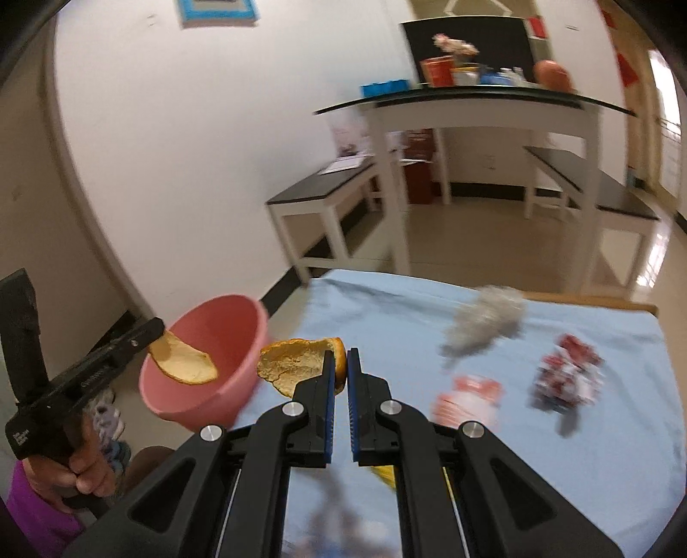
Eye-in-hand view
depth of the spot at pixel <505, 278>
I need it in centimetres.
Around 99.3 centimetres.
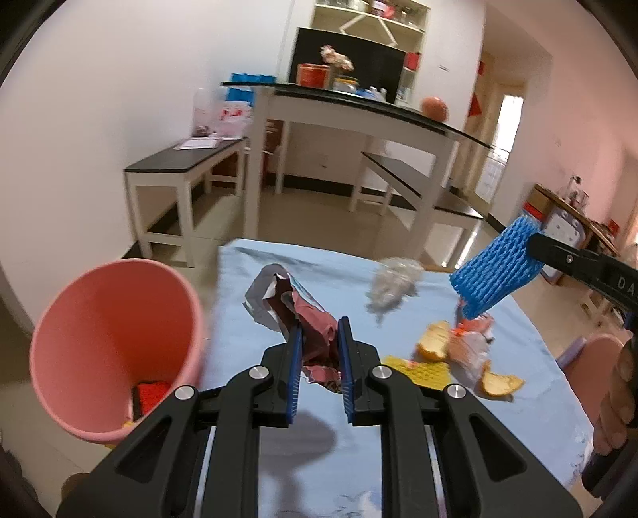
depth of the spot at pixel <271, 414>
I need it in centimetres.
Around 6.2 centimetres.
